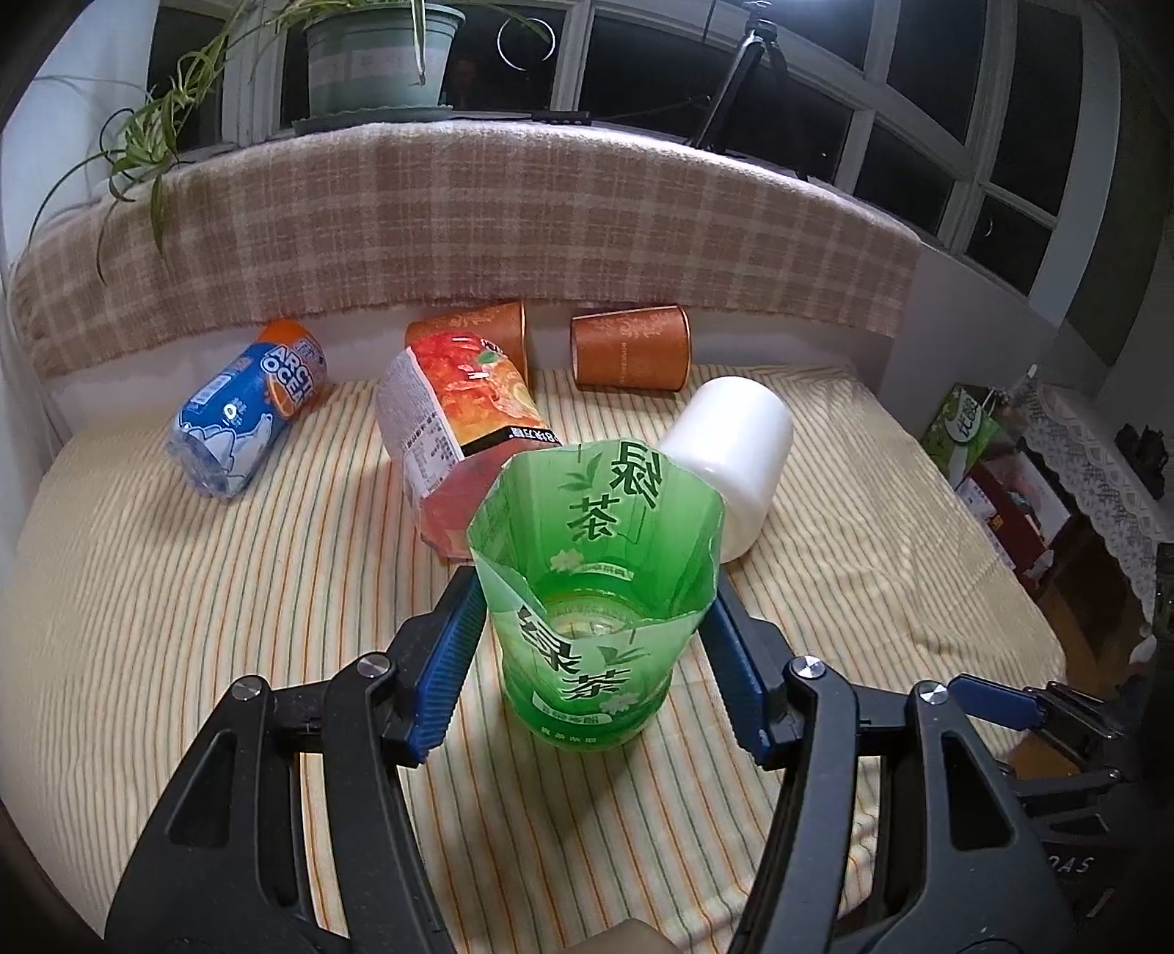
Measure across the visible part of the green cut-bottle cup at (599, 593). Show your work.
Real size ≈ 5.5 cm
Edges: (469, 528), (689, 638)
Size in the image = sqrt((689 - 469)^2 + (638 - 528)^2) = 246 px
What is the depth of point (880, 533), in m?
0.273
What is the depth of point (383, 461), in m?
0.263
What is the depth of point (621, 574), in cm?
14.2
